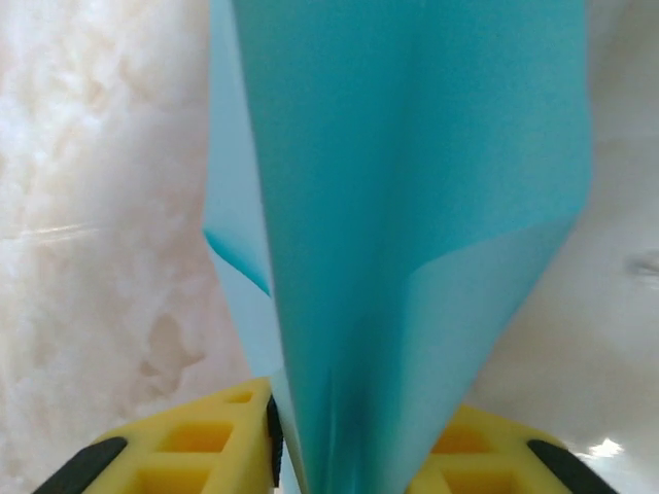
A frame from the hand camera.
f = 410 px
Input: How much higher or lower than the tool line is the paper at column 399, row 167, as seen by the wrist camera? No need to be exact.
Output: Jog 52 millimeters up.
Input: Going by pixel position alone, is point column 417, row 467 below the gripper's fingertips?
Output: Yes.
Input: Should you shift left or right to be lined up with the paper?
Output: Right.
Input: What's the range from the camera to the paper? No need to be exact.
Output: About 80 millimeters from the camera.
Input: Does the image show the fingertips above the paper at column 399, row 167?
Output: No.
